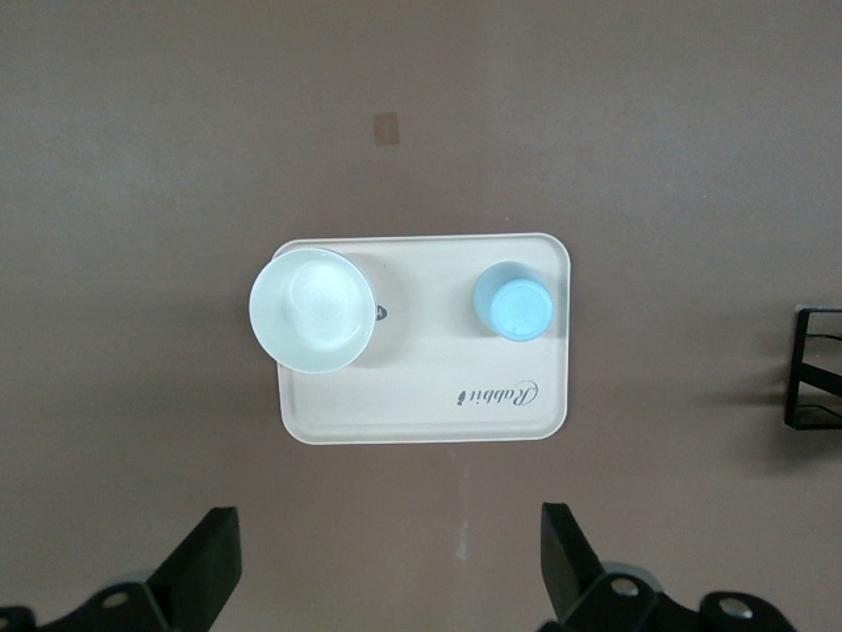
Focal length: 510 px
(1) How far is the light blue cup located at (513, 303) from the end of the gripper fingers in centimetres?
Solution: 30.2
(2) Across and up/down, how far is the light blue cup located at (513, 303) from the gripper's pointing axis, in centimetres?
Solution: right: 8.7, up: 5.3
